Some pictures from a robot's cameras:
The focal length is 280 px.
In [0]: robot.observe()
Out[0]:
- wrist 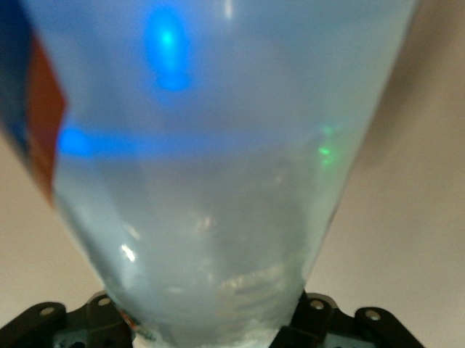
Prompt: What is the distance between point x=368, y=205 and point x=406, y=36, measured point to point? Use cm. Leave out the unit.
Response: 9.5

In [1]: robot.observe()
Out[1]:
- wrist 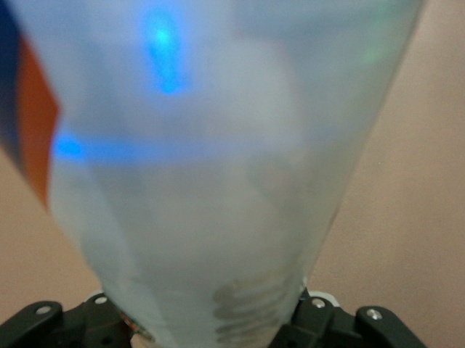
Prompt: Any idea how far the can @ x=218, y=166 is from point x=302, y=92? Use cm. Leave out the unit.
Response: 5.8

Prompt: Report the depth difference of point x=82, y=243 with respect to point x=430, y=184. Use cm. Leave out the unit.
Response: -14.2

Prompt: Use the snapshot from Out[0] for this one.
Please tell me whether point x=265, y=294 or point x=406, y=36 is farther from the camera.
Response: point x=265, y=294

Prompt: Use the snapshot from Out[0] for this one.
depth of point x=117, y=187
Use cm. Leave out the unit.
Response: 13.9

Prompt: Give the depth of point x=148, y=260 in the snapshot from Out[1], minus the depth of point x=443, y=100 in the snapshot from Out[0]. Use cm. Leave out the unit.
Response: -2.7

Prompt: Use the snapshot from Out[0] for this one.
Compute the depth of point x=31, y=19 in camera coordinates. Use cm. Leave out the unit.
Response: 11.4

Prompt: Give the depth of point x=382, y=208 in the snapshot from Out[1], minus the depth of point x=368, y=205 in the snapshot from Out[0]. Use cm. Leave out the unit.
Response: 8.1

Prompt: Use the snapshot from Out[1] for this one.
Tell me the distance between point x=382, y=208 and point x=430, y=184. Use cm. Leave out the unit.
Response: 6.5

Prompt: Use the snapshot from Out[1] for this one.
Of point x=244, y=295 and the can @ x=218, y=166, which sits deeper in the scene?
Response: can @ x=218, y=166

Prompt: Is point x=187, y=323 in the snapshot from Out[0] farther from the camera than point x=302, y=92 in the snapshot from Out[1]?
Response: No.

